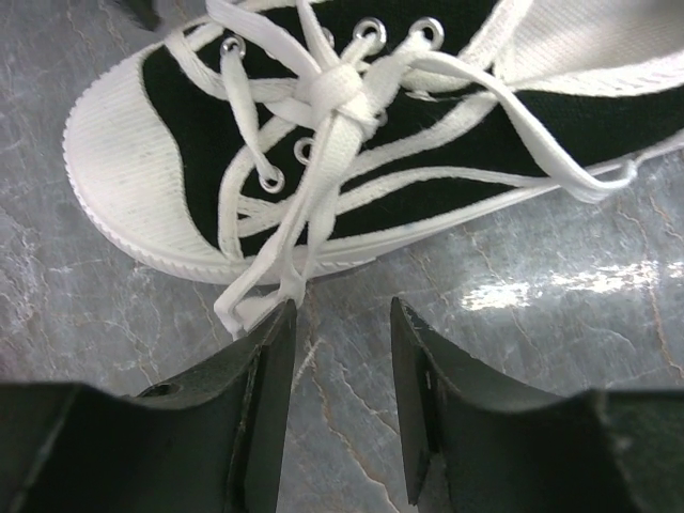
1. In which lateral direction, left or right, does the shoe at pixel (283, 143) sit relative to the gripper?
Left.
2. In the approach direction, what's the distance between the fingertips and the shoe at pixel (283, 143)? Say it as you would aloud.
Three centimetres.
